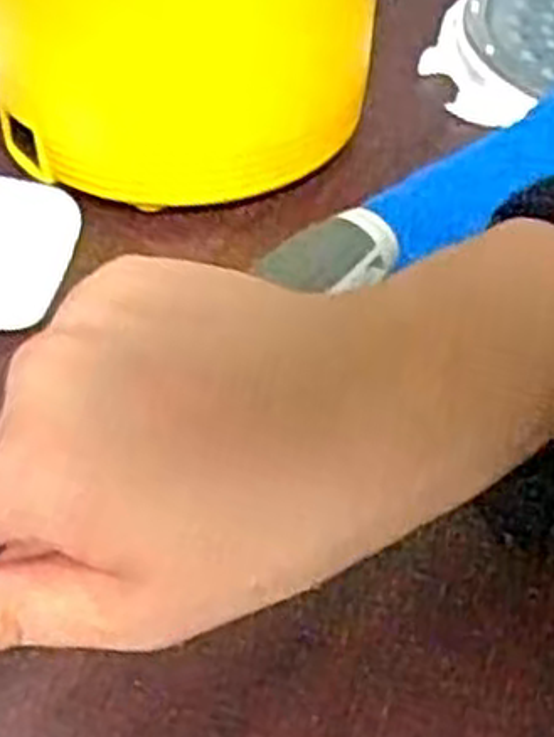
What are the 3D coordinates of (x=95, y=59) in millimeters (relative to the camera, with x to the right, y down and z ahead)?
(-72, -123, 472)

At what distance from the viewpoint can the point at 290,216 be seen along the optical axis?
0.493m

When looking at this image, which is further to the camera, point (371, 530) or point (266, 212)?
point (266, 212)

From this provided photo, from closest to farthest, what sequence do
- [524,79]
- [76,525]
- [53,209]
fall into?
1. [76,525]
2. [53,209]
3. [524,79]

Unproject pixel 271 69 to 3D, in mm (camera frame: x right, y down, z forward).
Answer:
(-2, -122, 484)

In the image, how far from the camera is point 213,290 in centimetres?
27.6

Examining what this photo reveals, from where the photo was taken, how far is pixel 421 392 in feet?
0.842

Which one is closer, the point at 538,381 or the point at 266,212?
the point at 538,381

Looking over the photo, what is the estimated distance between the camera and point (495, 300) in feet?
0.890

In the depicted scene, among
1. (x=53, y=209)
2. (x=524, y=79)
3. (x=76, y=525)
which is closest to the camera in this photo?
(x=76, y=525)

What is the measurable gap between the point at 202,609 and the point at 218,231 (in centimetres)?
25.0

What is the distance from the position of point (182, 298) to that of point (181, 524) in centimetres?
5.2

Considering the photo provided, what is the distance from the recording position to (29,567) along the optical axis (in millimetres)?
263

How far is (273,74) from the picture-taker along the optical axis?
19.10 inches

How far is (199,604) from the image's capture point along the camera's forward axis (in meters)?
0.259

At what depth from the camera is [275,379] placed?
25.3cm

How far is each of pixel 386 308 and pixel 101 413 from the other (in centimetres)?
7.0

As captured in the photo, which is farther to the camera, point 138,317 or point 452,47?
point 452,47

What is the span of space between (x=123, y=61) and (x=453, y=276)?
242mm

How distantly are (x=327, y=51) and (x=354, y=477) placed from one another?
0.272 m

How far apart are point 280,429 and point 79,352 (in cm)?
4.6

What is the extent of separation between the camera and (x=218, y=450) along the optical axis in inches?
9.85

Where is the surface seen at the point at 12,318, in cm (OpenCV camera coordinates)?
(-9.4, -1.8, 42.8)
